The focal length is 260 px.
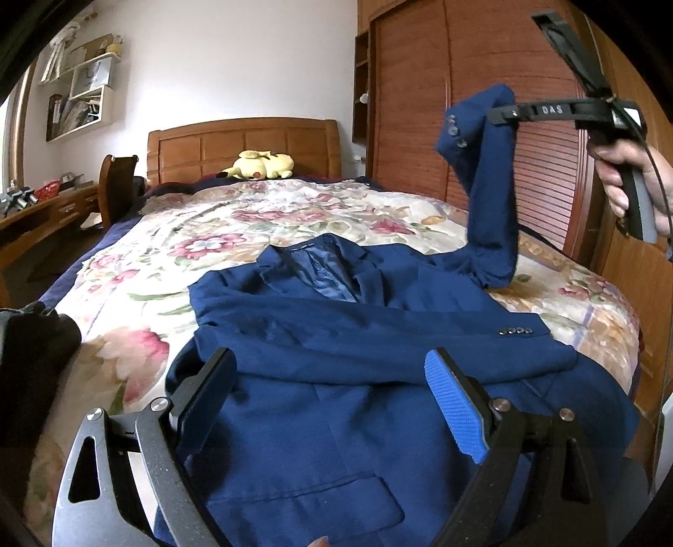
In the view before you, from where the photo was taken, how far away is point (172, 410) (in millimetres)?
64

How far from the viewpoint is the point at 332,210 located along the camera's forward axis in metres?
0.975

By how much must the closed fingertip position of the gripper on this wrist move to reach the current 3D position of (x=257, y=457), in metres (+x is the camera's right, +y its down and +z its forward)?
(-0.054, 0.097, 0.028)

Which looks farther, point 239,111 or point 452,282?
point 239,111

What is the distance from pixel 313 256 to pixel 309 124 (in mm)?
1638

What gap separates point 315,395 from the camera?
22.0 centimetres

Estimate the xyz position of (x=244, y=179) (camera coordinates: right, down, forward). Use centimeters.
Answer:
(-52.3, -63.7, 145.5)

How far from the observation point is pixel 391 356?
0.787 ft

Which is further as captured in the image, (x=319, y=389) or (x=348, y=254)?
(x=348, y=254)

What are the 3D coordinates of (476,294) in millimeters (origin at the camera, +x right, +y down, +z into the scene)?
(236, 19, 368)

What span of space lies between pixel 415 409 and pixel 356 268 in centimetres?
30.0

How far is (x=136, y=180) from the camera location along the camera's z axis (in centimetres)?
123.8

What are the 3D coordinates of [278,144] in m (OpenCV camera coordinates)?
(-0.360, -0.985, 1.635)

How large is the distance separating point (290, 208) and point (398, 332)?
81.7cm

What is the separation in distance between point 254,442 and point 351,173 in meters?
2.112

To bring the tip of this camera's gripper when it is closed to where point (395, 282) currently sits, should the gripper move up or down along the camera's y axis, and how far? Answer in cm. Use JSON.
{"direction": "up", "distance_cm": 3.5}

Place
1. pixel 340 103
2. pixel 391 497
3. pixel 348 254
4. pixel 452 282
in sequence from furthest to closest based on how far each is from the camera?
pixel 340 103
pixel 348 254
pixel 452 282
pixel 391 497

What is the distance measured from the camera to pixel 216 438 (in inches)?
6.63

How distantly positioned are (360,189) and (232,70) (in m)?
1.308

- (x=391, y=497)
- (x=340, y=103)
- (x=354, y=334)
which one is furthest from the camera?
(x=340, y=103)

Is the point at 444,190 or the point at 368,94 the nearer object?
the point at 444,190

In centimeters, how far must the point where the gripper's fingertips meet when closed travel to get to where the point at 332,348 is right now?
13.2

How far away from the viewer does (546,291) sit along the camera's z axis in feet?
1.361

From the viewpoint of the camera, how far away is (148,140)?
1.247 metres

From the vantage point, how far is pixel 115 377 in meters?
0.211

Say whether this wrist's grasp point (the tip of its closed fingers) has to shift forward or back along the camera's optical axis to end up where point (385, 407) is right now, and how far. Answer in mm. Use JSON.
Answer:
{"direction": "forward", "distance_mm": 75}

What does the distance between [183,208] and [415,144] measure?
126.6cm
